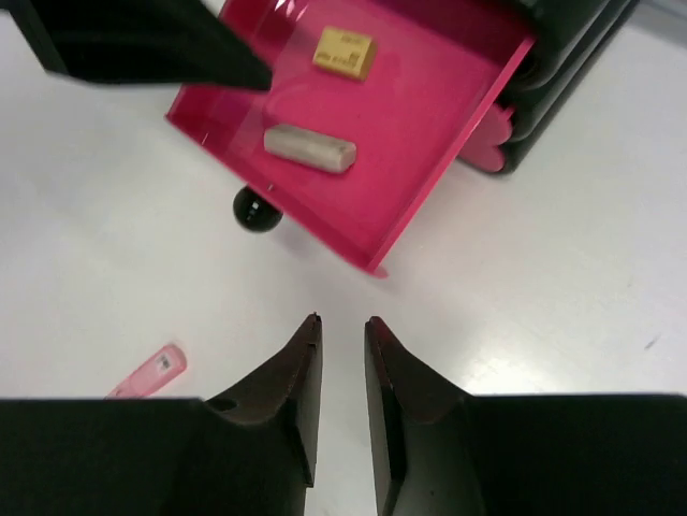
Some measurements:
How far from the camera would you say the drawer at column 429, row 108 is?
23.7 centimeters
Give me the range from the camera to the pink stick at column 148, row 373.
36.3 centimeters
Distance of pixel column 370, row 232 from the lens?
24.9 centimeters
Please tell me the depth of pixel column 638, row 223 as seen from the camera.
31.5 centimeters
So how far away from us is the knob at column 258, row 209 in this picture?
25.0 centimeters
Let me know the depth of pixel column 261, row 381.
8.8 centimeters
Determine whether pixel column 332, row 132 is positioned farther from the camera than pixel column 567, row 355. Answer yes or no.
no
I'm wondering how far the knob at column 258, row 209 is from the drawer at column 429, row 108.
11.4 centimeters
